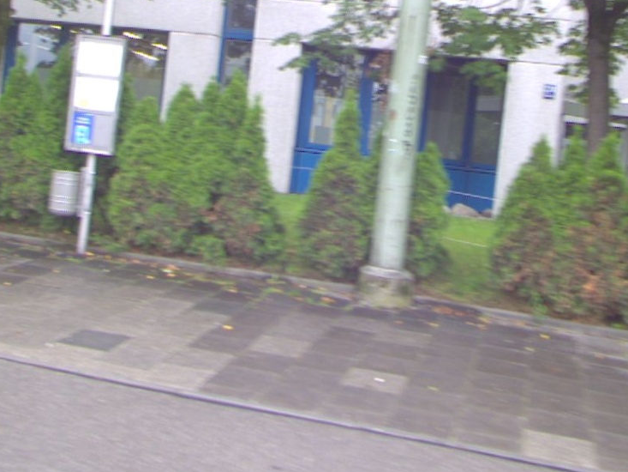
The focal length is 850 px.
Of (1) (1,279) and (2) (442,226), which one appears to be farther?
(2) (442,226)

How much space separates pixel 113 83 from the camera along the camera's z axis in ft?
25.6

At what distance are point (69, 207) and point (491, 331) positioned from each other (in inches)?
155

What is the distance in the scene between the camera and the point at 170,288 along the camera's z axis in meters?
6.98

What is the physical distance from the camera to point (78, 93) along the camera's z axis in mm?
7889

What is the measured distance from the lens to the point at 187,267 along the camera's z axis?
776cm

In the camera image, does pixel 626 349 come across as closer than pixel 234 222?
Yes

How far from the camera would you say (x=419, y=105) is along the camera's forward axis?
6.97 metres

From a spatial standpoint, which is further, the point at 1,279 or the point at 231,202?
the point at 231,202

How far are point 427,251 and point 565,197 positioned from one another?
4.00ft

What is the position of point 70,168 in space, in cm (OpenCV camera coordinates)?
(-232, -62, 805)

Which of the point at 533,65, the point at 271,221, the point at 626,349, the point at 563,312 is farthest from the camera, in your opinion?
the point at 533,65

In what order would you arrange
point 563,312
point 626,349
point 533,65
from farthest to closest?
point 533,65 > point 563,312 > point 626,349

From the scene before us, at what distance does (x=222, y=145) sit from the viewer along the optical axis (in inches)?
303

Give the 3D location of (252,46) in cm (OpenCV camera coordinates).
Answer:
(-143, -422, 1937)

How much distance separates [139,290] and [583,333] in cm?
357

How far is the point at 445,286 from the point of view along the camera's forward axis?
751cm

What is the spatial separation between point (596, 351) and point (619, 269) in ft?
2.52

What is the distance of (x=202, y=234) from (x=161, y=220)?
0.52 metres

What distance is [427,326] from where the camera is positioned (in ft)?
21.9

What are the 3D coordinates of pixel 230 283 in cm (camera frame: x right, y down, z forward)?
(-70, 39, 726)

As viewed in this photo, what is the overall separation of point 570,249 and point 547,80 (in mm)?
8952

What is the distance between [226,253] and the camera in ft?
26.0
